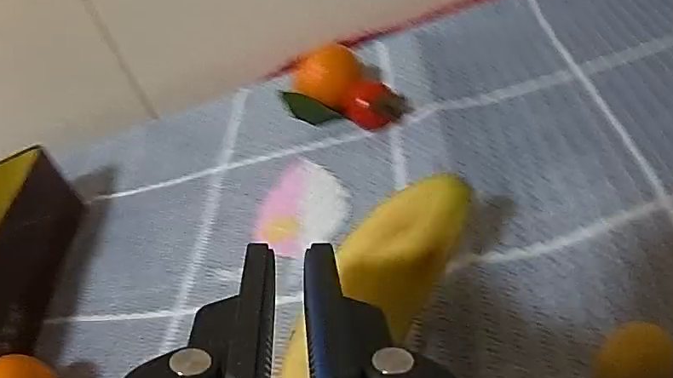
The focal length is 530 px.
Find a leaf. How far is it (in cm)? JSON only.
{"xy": [310, 108], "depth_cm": 30.0}
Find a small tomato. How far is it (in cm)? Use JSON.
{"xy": [369, 105], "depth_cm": 27.2}
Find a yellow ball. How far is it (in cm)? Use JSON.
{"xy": [637, 363], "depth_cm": 10.6}
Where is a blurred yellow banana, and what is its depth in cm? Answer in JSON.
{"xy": [407, 248], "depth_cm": 15.0}
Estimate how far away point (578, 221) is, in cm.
17.5
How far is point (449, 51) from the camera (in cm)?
31.0
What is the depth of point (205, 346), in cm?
8.5
